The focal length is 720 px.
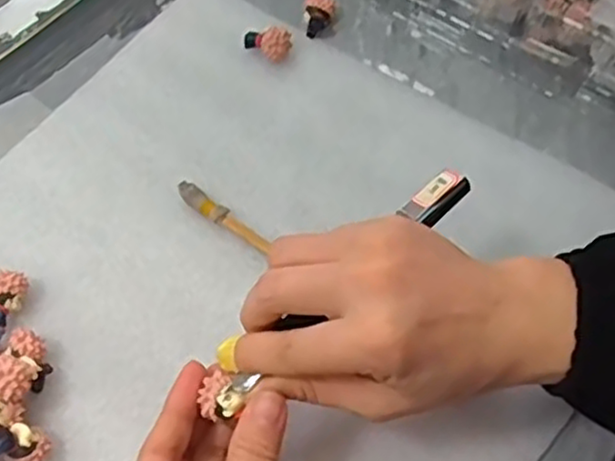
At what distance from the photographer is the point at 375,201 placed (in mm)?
412

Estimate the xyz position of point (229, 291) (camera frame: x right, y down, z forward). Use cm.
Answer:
(-4.2, 3.2, 38.1)

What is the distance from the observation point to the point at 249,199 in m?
0.413

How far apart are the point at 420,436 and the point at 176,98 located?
24.7 centimetres

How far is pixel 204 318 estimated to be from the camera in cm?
37.2

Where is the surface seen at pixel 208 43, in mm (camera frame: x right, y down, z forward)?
(-65, -123, 467)

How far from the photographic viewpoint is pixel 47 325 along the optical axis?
366 millimetres

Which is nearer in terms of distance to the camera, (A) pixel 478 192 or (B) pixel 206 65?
(A) pixel 478 192

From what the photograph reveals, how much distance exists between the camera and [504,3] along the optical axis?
448 mm

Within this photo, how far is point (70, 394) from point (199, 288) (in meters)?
0.085

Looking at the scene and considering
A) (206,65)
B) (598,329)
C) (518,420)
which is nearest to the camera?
(598,329)

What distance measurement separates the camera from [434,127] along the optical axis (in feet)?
1.441

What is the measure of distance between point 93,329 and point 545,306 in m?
0.219

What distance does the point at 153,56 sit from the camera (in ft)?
1.505

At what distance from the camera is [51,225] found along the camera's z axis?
0.397m

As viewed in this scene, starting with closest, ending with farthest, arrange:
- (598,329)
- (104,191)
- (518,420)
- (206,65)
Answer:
(598,329) < (518,420) < (104,191) < (206,65)

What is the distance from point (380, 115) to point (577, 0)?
127 mm

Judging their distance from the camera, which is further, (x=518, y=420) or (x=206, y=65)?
(x=206, y=65)

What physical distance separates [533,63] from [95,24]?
0.949 ft

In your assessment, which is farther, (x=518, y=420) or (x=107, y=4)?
(x=107, y=4)

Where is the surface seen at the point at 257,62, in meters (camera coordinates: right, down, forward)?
(-0.032, -0.109, 0.461)

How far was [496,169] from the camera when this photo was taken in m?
0.423

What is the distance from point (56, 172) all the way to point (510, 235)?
26.3cm
